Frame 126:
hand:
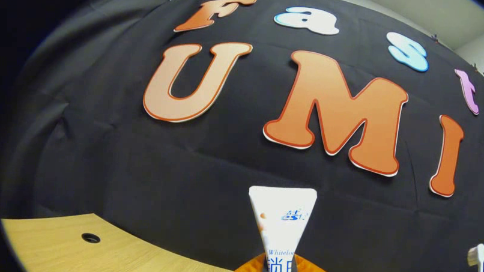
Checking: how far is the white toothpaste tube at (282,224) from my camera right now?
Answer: Approx. 10.7 cm
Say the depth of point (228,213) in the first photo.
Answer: Approx. 48.9 cm
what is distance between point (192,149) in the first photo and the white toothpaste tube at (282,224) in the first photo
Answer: Approx. 46.9 cm
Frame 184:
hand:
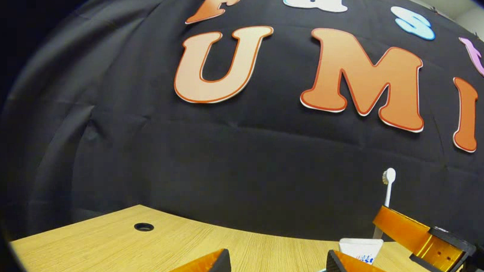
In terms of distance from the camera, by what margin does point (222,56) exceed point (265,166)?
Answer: Approx. 10.0 cm
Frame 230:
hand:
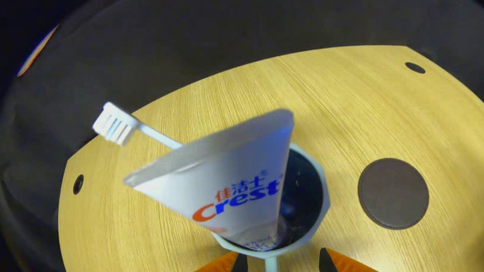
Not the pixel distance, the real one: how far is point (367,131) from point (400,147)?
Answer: Approx. 5.5 cm
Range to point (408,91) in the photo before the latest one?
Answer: Approx. 45.5 cm
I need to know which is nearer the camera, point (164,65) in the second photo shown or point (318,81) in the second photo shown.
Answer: Point (318,81) in the second photo shown
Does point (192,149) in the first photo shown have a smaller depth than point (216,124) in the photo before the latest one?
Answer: Yes
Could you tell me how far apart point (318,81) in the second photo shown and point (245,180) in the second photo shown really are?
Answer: Approx. 39.9 cm
